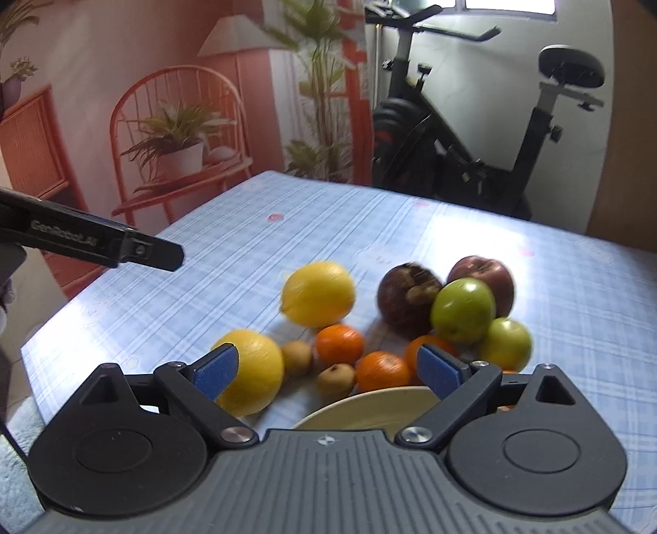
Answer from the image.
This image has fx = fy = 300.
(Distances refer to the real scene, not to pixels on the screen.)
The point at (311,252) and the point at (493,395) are 291 mm apart.
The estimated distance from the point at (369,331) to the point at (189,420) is 199 mm.
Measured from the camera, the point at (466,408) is 65 mm away.
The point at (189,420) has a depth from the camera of 64 mm.
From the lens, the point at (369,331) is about 250 mm away.
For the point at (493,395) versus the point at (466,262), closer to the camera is the point at (493,395).
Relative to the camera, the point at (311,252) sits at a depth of 353 mm.
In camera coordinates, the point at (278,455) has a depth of 51 mm.
